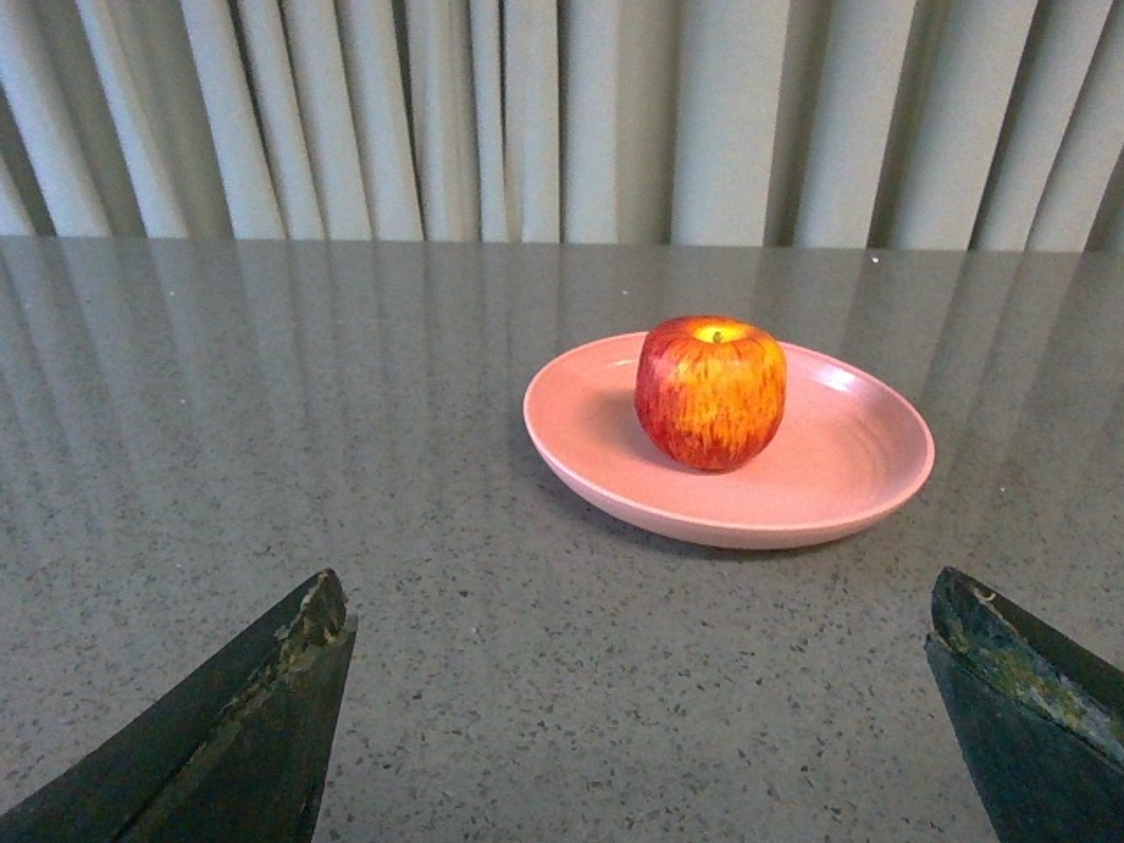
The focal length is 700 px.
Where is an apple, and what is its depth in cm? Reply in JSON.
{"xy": [712, 392], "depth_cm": 30.0}
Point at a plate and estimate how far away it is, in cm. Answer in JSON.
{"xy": [843, 483], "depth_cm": 32.9}
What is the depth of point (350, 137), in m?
0.665
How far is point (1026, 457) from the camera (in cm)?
36.7
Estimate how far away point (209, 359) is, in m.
0.459
